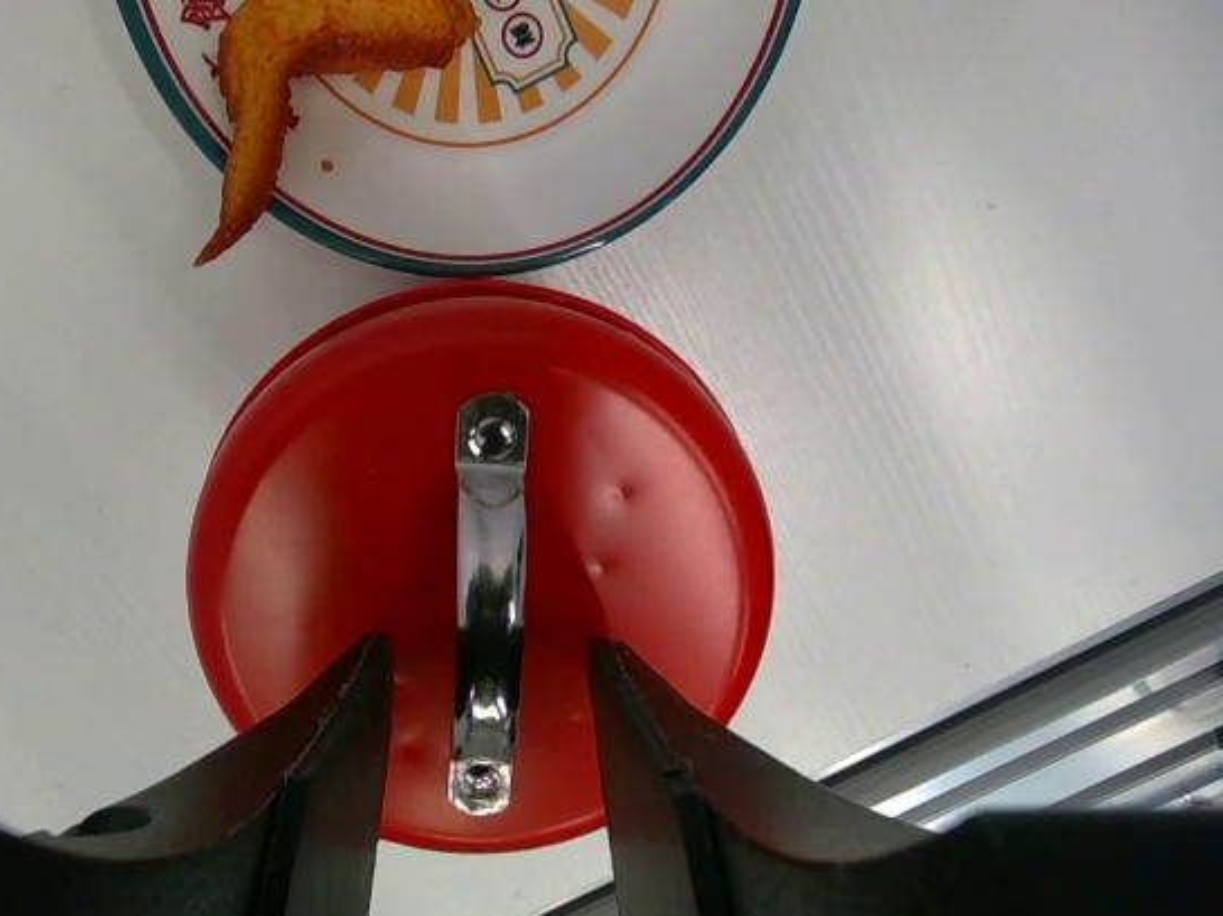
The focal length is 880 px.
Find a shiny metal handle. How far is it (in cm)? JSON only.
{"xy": [493, 424], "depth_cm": 14.0}
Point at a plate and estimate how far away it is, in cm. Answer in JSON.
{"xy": [579, 113], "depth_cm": 27.2}
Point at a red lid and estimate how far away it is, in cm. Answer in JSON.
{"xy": [323, 527], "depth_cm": 14.9}
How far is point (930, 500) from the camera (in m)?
0.321
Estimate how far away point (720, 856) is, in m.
0.067
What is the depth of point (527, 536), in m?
0.142
